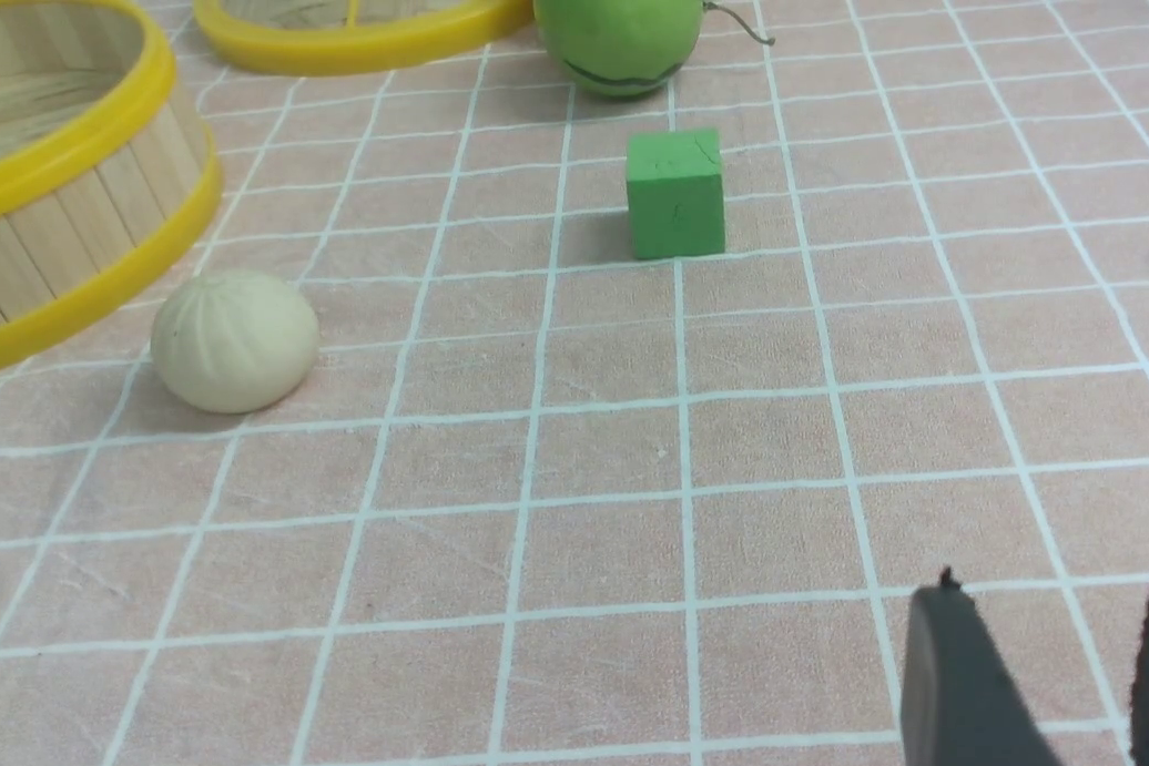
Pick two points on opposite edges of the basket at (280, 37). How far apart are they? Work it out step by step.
Physical span ≈ 15.8 cm
Edge pixels: (207, 38), (500, 38)
Span in the image = 500 - 207 = 293 px
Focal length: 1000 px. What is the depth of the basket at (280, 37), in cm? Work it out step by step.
Distance = focal length × physical span / span in the image = 1000 × 15.8 / 293 = 53.9 cm
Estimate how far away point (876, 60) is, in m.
0.479
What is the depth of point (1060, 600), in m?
0.257
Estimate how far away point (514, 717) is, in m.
0.248
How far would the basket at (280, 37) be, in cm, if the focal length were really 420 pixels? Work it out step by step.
Distance = focal length × physical span / span in the image = 420 × 15.8 / 293 = 22.6 cm
